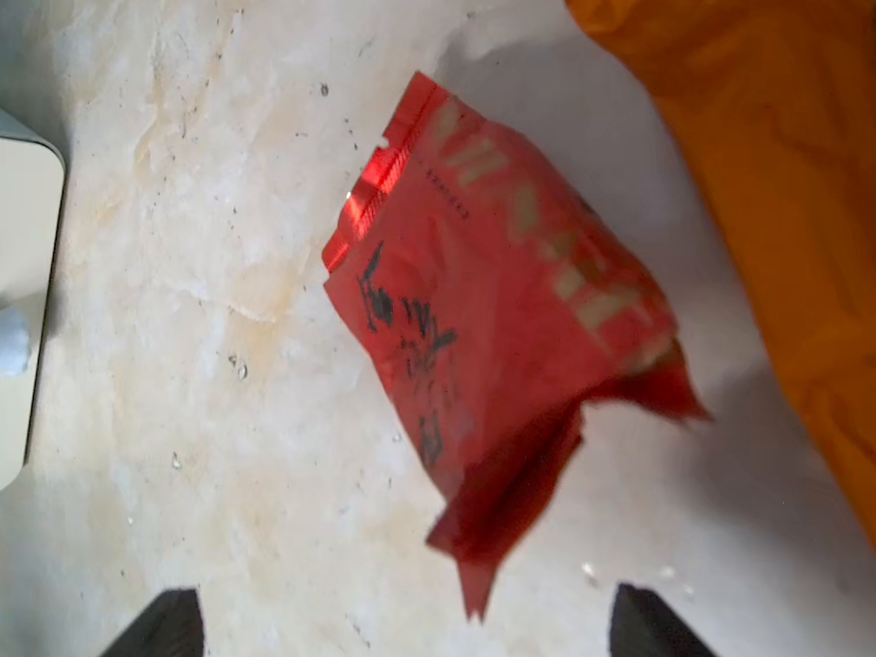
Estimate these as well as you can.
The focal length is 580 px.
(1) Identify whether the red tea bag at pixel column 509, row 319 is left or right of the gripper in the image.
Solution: Right
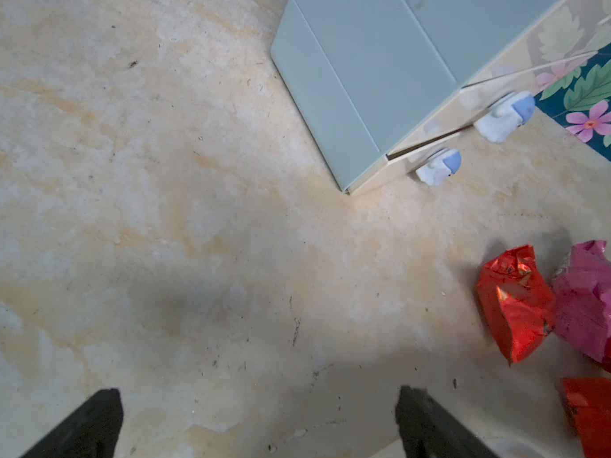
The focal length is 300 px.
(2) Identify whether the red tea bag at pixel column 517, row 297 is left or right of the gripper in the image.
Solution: Right
